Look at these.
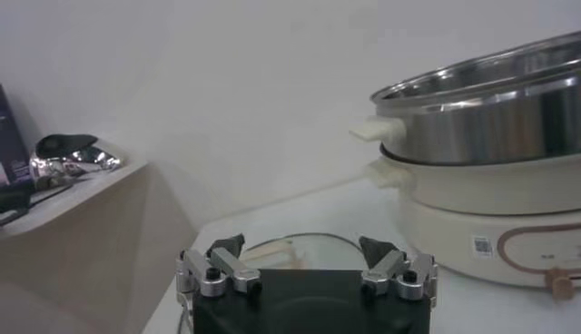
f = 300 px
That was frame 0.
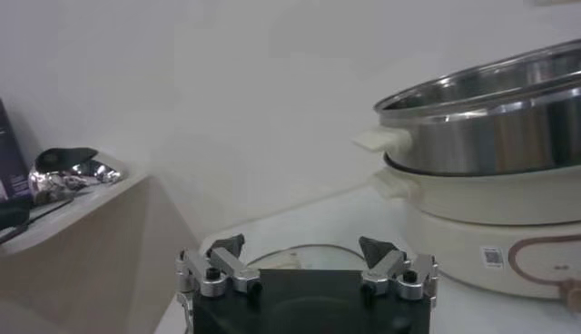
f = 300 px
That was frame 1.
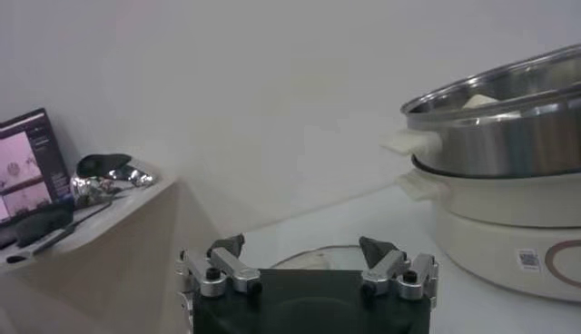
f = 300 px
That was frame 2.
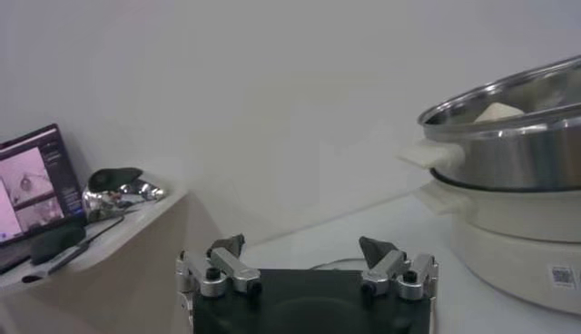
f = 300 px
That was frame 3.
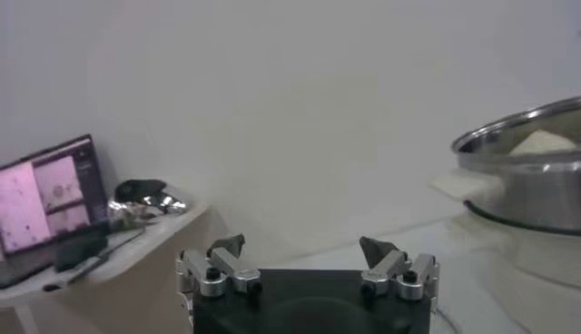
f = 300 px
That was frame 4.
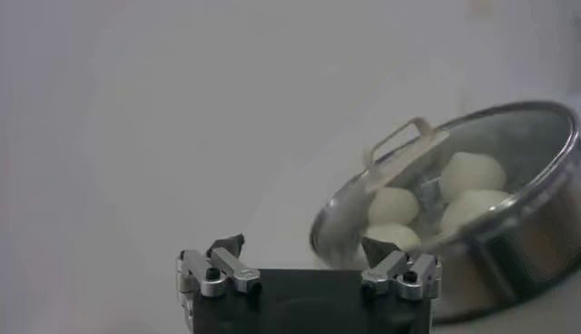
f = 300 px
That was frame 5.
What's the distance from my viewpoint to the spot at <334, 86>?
Approx. 668 millimeters

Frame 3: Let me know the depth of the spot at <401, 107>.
Approx. 680 millimeters

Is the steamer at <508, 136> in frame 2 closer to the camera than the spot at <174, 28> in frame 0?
Yes

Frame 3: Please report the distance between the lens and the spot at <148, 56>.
Approx. 680 millimeters

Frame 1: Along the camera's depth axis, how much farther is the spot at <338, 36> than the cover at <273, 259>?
Approx. 110 millimeters

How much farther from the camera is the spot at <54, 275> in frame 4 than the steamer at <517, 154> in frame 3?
214 millimeters

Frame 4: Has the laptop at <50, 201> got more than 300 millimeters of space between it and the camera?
Yes

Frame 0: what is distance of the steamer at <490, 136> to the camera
Approx. 258 millimeters

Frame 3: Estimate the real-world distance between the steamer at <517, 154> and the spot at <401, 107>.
Approx. 437 millimeters

